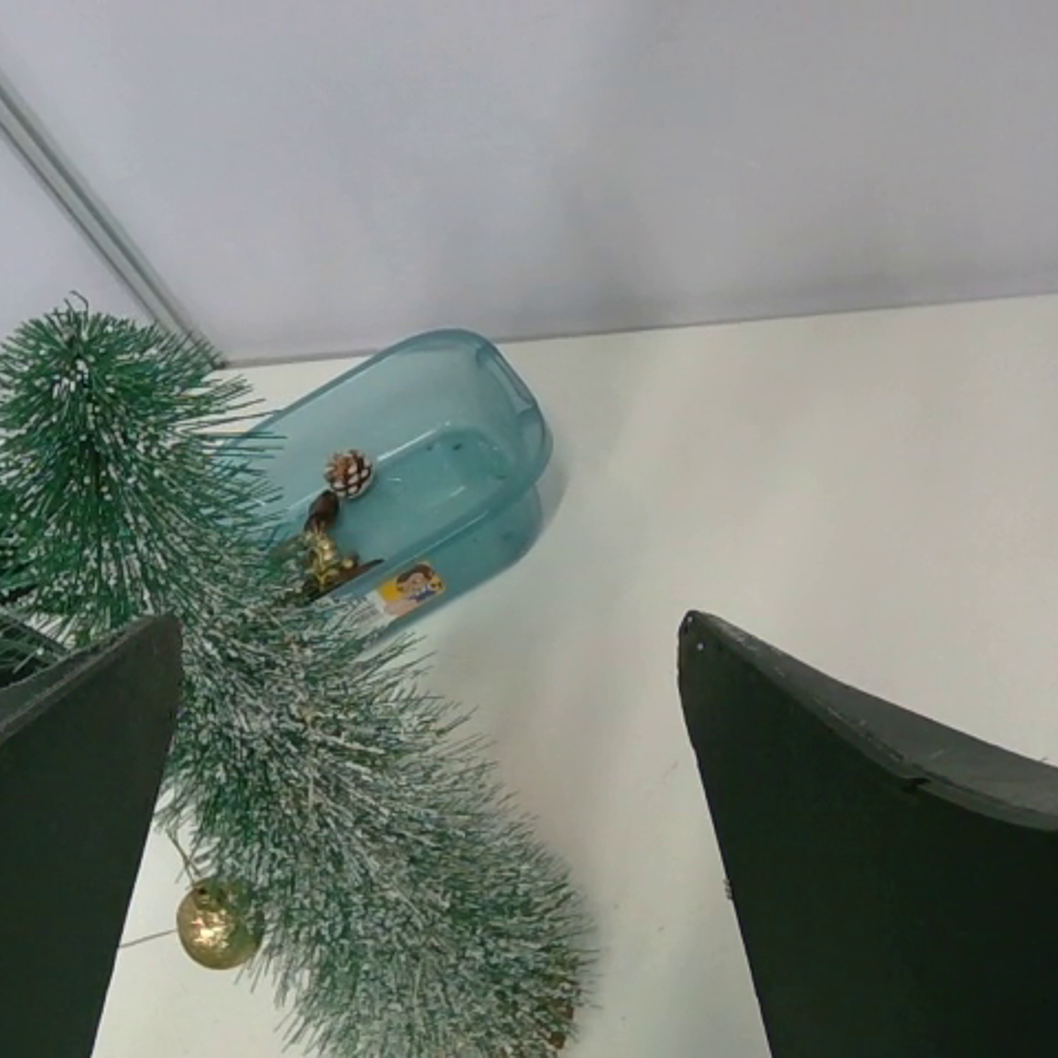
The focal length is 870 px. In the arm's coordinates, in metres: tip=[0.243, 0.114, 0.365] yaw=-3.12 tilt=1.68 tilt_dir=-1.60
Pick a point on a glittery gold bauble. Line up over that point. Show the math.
Glittery gold bauble: at (219, 926)
Going straight down, the gripper lands: below the image
Gap right in the image: about -0.185 m
Gap up in the image: about 0.047 m
Image right, in the arm's axes = (cos(yaw), sin(yaw)) = (cos(-3.12), sin(-3.12)) = (-1.000, -0.022)
Image up, in the arm's axes = (-sin(yaw), cos(yaw)) = (0.022, -1.000)
Move = gap right * image right + gap up * image up = -0.185 * (-1.000, -0.022) + 0.047 * (0.022, -1.000) = (0.186, -0.043) m
New position = tip + move = (0.243, 0.114) + (0.186, -0.043) = (0.429, 0.071) m
Distance to move = sqrt(0.186^2 + (-0.043)^2) = 0.191 m
Lined up before the move (within 0.02 m)? 0.191 >= 0.02, so no
